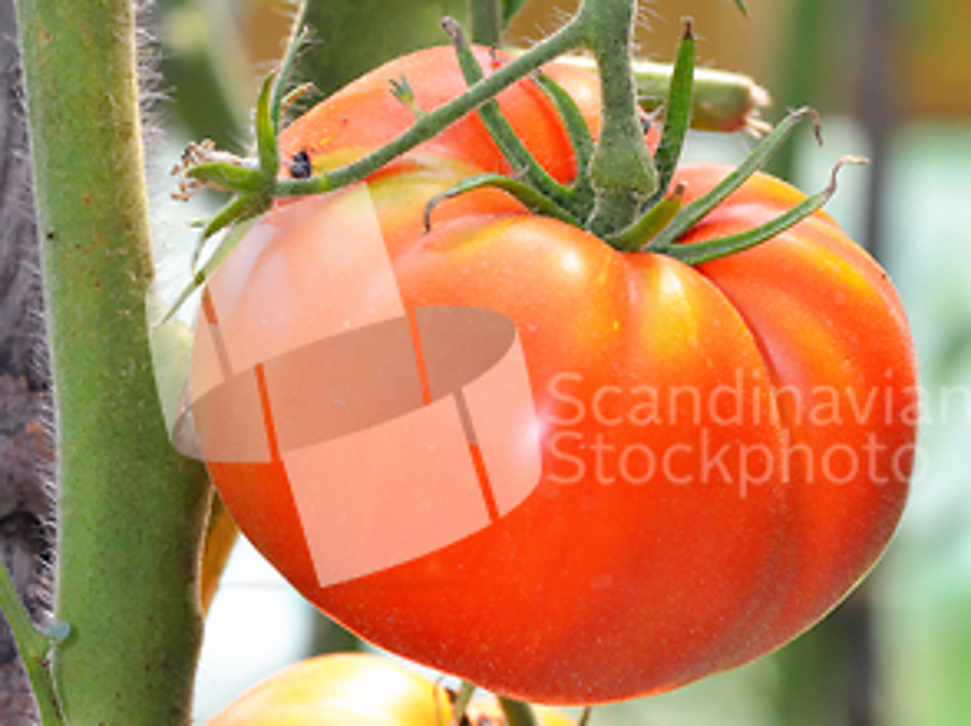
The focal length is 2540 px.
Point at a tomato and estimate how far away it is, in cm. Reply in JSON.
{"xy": [546, 414], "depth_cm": 30.5}
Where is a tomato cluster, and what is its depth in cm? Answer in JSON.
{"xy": [520, 575], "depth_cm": 30.8}
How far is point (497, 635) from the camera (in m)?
0.312
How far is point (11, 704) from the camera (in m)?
0.367
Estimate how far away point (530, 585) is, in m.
0.309
